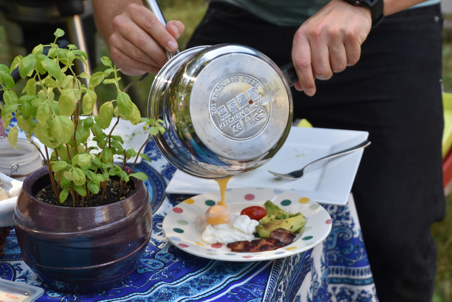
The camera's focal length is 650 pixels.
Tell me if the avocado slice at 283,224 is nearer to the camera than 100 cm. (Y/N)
Y

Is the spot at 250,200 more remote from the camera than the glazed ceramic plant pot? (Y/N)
Y

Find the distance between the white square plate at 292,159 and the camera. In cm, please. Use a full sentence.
The camera is separated from the white square plate at 292,159 by 106.7 cm.

